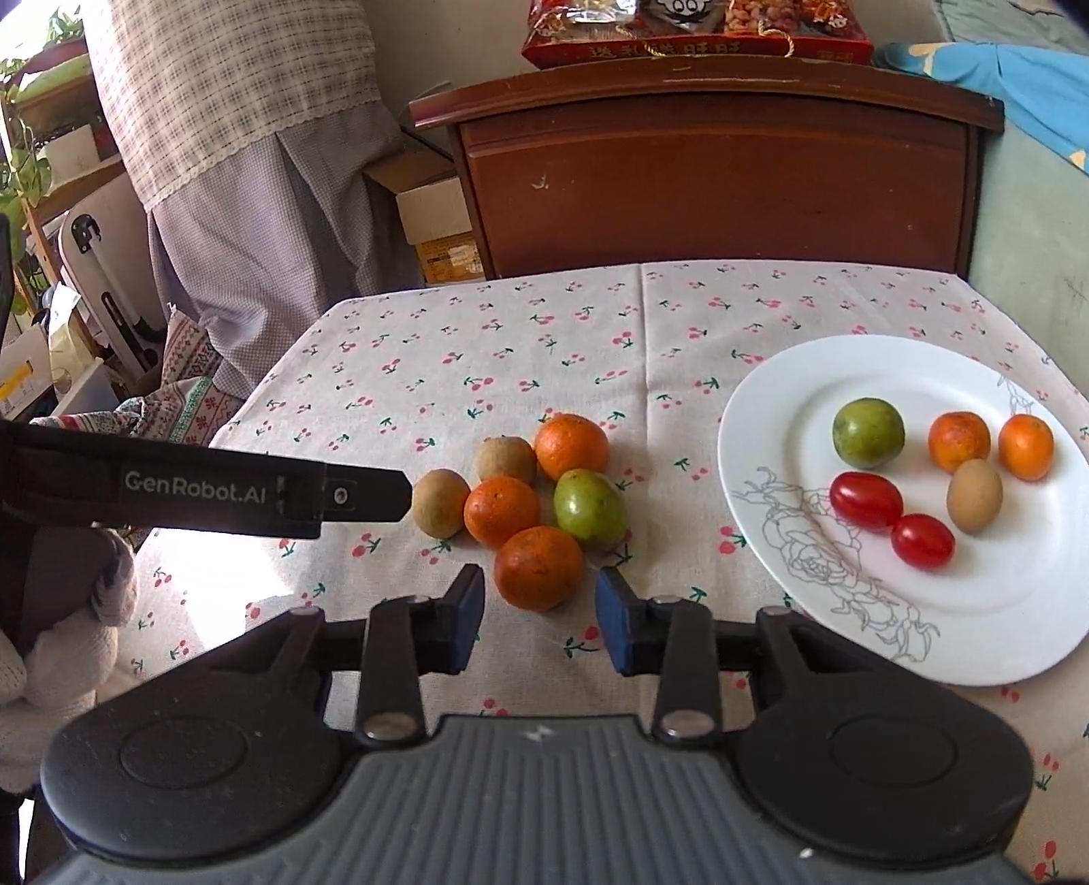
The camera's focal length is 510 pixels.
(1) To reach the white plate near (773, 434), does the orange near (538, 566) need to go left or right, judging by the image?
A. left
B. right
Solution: B.
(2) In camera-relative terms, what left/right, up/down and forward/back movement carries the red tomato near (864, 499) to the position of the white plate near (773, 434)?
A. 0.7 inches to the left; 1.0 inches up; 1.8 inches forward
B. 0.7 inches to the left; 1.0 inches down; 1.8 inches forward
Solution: A.
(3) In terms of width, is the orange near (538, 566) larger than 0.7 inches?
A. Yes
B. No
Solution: A.
